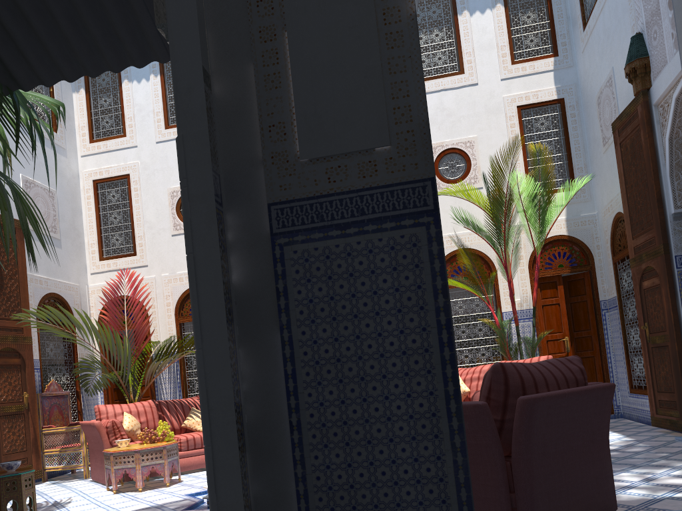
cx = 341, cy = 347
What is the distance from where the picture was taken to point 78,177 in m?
6.90

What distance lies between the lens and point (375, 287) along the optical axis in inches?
63.1

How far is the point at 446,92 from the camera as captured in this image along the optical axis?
622 centimetres

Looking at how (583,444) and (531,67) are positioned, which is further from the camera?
(531,67)

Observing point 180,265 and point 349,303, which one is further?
point 180,265

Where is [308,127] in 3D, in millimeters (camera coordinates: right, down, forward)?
(-93, -621, 1645)

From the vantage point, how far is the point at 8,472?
11.7 feet

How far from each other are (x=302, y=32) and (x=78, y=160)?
6.21 m

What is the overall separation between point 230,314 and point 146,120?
6.08m

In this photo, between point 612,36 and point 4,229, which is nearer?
point 4,229

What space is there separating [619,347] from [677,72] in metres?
2.66

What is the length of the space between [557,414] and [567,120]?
4859 millimetres

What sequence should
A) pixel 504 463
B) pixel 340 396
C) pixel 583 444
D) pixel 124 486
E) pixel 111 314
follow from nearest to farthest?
pixel 340 396 → pixel 504 463 → pixel 583 444 → pixel 124 486 → pixel 111 314

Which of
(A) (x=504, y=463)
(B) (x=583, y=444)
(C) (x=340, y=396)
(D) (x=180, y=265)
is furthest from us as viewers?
(D) (x=180, y=265)

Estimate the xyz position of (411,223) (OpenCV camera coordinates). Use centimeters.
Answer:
(19, -34, 159)

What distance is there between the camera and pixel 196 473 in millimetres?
5148

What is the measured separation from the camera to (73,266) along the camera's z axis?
6.60 metres

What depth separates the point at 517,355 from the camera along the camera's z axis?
5988 millimetres

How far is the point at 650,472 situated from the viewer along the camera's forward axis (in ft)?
10.4

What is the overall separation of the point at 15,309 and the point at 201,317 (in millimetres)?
4895

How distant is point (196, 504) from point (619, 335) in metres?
4.23

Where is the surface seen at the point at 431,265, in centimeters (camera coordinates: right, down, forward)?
(24, -22, 158)

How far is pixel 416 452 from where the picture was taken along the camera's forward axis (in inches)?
61.7
